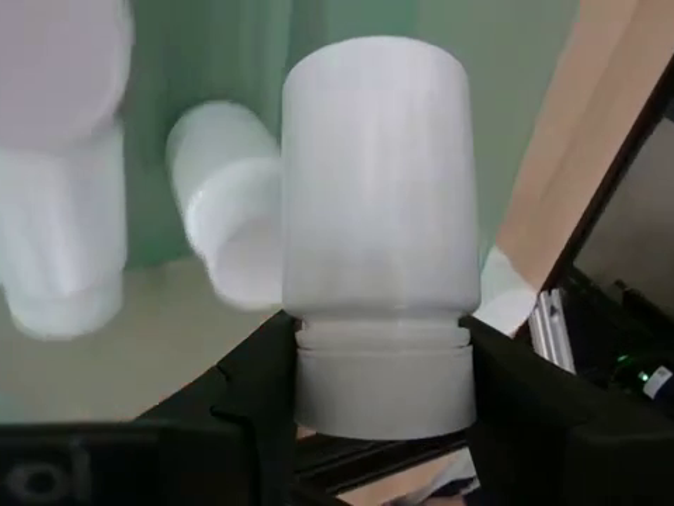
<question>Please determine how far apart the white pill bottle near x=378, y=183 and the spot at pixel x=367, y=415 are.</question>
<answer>0.043 m</answer>
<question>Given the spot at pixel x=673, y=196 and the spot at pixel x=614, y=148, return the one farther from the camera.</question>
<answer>The spot at pixel x=673, y=196</answer>
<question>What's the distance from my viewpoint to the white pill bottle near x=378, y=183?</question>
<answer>0.087 m</answer>
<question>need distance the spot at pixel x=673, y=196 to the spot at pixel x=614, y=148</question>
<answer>2.343 m</answer>
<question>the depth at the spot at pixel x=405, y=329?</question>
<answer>0.085 m</answer>
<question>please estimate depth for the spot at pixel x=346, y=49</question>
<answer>0.092 m</answer>
